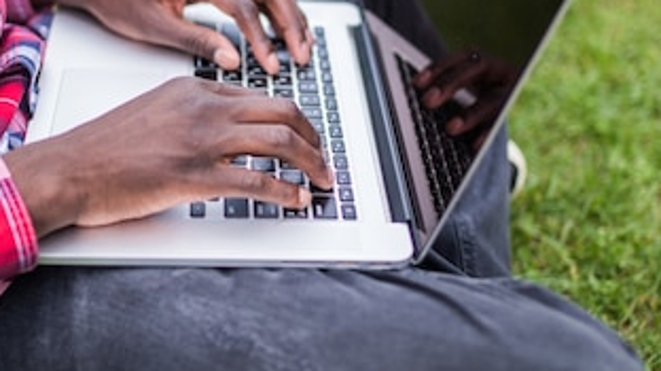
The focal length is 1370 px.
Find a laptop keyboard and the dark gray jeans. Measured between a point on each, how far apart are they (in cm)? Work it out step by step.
Laptop keyboard: pixel (314, 109), depth ≈ 103.5 cm
Dark gray jeans: pixel (306, 365), depth ≈ 83.7 cm
Gap in the image plane ≈ 15.9 cm
Depth gap = 103.5 - 83.7 = 19.8 cm
Distance = √(gap in the image plane² + depth gap²) = √(15.9² + 19.8²) = 25.4 cm
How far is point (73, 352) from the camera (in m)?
0.86
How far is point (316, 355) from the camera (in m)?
0.84
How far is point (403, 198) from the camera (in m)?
0.96
